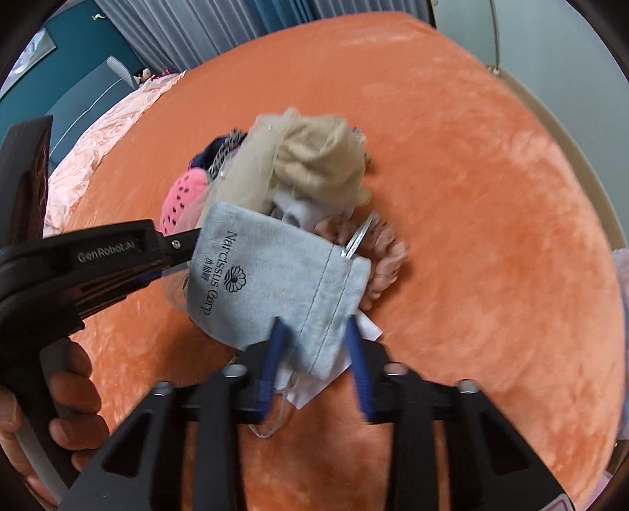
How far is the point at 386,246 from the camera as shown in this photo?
0.141m

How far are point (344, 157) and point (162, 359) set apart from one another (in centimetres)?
21.1

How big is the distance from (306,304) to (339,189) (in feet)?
0.205

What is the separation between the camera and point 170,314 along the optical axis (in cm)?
19.2

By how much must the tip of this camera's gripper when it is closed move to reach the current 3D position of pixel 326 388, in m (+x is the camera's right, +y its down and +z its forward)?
(0.005, 0.036, 0.001)

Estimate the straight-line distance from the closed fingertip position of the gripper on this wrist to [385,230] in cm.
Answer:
7.1

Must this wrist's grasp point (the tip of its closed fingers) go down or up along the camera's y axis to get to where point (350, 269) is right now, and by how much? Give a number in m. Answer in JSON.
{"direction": "up", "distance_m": 0.034}

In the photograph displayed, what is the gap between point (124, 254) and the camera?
0.251 feet

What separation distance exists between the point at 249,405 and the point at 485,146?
26.3 centimetres

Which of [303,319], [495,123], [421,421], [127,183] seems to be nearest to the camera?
[421,421]

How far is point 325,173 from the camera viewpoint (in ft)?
0.389

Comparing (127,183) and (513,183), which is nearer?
(513,183)

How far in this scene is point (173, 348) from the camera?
6.87 inches

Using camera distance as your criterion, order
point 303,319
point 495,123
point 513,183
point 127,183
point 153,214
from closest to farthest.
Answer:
1. point 303,319
2. point 513,183
3. point 495,123
4. point 153,214
5. point 127,183

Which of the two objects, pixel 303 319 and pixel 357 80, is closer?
pixel 303 319

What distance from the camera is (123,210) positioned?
0.347 metres

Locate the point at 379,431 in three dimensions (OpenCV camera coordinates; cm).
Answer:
(3.6, 9.3, 10.9)

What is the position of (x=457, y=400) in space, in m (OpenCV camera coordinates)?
(0.046, 0.045, 0.061)

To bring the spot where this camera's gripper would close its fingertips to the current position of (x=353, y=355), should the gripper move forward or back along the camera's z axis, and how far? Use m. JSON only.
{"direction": "back", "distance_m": 0.036}

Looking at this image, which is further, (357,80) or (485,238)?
(357,80)

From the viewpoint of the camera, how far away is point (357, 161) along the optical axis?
120mm

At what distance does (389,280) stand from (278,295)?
0.065 m

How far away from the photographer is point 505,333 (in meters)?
0.109

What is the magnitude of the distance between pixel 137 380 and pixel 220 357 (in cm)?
11.4

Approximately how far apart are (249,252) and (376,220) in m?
0.076

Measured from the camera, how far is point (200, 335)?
6.78 inches

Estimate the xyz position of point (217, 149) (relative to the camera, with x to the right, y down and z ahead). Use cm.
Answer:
(-9.8, -11.4, 21.2)
